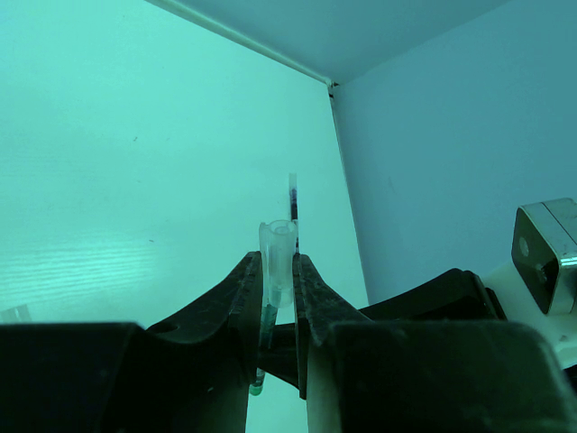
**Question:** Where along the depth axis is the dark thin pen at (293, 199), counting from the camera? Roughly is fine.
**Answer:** around 0.60 m

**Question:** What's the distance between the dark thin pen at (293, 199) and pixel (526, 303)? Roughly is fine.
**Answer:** around 0.45 m

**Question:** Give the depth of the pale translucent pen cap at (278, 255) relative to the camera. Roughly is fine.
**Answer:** around 0.15 m

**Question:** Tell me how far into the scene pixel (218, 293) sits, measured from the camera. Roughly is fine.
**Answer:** around 0.10 m

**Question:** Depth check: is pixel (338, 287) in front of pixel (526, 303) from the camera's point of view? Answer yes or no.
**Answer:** no

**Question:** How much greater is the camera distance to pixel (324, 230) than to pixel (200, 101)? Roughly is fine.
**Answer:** around 0.17 m

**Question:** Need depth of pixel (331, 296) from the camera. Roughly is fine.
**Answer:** around 0.09 m

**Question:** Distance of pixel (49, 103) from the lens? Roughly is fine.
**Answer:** around 0.34 m

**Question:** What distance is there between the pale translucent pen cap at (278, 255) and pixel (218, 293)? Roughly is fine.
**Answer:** around 0.06 m

